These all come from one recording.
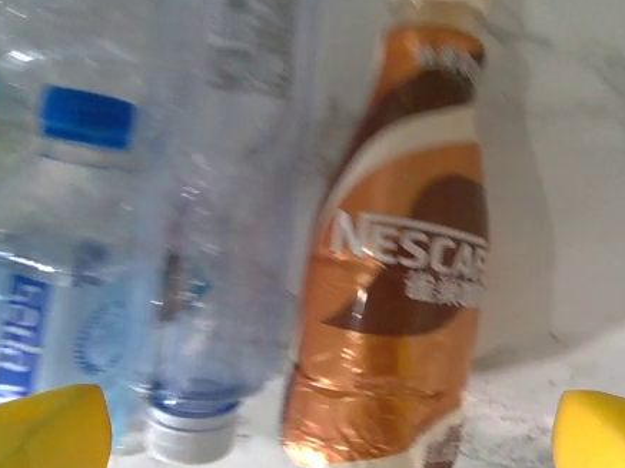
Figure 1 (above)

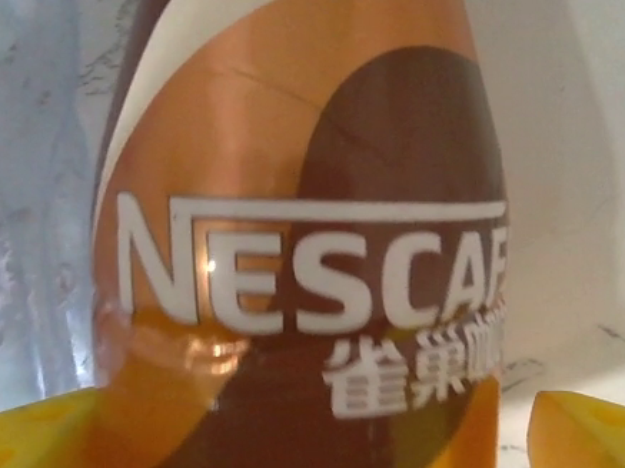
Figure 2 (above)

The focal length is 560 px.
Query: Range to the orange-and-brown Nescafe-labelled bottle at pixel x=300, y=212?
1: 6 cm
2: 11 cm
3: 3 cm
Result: 1
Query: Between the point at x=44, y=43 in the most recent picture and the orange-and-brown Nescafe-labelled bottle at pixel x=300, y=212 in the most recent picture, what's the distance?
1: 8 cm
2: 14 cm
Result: 1
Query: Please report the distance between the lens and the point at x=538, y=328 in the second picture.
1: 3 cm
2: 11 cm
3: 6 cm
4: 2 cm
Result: 2
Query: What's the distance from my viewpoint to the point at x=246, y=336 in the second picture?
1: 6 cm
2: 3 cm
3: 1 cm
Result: 1
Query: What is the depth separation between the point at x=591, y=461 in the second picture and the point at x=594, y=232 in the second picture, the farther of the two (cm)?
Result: 3 cm
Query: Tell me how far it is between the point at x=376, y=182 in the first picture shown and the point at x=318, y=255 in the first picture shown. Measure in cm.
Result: 3 cm
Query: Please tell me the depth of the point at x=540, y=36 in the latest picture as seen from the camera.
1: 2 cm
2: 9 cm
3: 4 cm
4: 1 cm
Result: 2
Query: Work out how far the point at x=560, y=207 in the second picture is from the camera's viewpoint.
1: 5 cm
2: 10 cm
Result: 2
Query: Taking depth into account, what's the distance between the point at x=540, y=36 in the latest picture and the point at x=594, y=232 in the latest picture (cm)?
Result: 4 cm
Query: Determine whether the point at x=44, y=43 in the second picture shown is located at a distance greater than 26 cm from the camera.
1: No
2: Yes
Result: 1
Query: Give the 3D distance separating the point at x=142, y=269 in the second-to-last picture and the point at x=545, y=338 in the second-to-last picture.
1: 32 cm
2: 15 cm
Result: 2
